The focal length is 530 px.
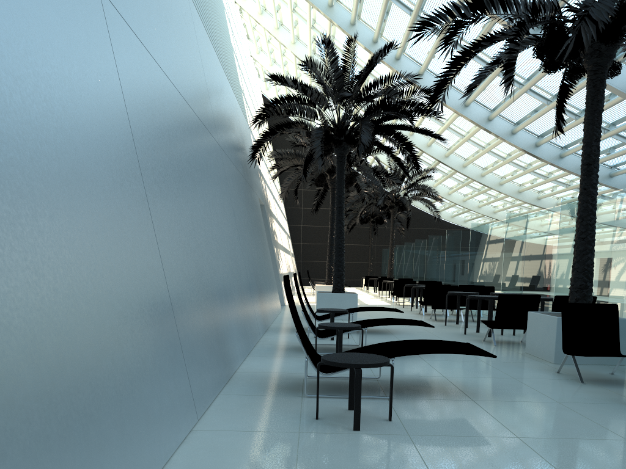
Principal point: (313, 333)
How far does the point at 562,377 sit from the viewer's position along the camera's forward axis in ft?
20.9

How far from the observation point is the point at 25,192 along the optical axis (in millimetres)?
2233

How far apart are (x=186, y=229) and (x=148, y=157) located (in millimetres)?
952

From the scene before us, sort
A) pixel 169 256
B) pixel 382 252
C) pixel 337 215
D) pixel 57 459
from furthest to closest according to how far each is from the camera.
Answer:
pixel 382 252, pixel 337 215, pixel 169 256, pixel 57 459

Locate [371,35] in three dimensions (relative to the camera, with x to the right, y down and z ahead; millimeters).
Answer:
(2021, -10236, 18260)

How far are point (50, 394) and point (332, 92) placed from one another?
12057 mm

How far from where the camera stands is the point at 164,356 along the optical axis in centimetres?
368

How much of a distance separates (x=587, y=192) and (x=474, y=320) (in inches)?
247

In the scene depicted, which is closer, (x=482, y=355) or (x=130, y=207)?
(x=130, y=207)

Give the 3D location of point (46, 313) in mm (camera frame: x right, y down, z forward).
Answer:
(-1106, -83, 2208)

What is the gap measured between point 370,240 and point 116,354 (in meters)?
32.6

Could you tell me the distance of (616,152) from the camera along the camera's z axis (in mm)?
16814

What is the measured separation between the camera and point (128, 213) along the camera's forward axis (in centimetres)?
350

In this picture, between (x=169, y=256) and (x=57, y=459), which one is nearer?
(x=57, y=459)

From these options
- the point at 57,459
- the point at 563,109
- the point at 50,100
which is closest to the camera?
the point at 57,459

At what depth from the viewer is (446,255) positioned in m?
18.4

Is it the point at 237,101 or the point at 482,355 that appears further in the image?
the point at 237,101

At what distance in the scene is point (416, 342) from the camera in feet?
18.9

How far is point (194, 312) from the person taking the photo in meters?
4.77

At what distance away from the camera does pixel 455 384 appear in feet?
19.1

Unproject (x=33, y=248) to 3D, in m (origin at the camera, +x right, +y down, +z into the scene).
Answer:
(-1.16, -0.35, 2.21)

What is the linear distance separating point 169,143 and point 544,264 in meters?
9.16

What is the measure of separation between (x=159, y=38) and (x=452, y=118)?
664 inches
